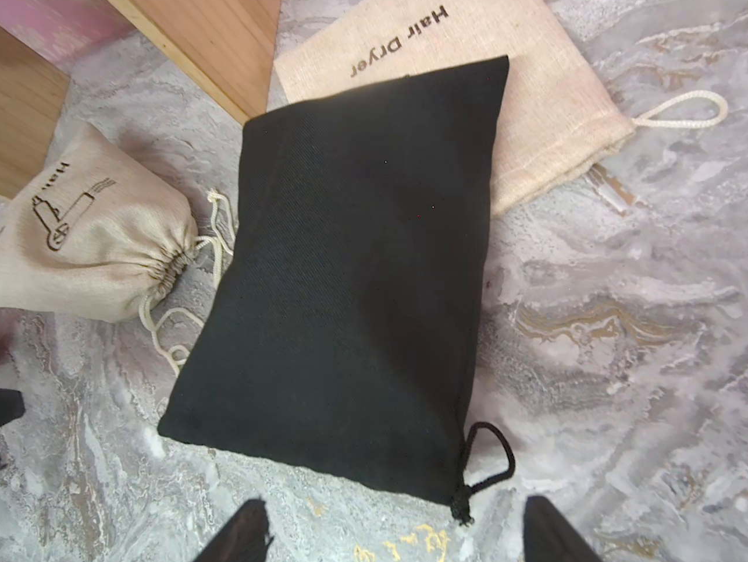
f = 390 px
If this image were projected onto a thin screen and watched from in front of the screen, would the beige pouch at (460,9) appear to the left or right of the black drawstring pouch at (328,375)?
right
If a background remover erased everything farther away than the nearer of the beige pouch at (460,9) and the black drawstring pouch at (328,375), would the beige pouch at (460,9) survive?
no
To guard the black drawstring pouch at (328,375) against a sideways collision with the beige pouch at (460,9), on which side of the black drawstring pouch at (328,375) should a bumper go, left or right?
right
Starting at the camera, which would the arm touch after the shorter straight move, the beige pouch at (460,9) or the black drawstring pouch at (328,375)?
the black drawstring pouch
